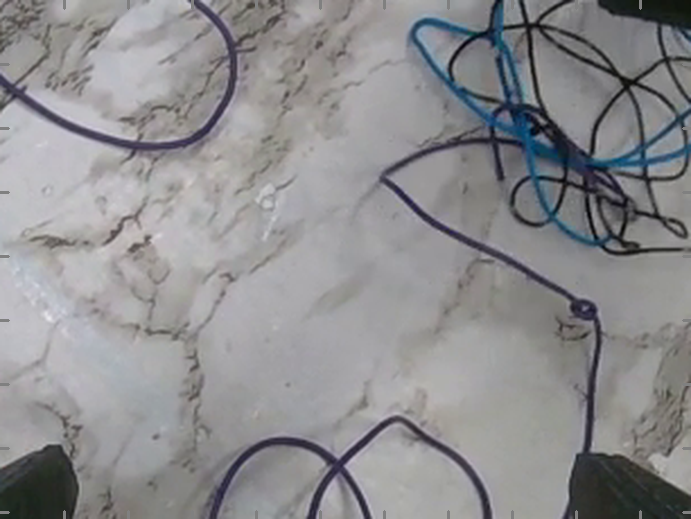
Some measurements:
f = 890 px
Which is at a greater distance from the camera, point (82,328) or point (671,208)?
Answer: Point (671,208).
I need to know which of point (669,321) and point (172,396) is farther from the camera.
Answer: Point (669,321).
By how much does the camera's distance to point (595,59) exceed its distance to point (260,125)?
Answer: 50mm.
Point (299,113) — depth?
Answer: 256mm.
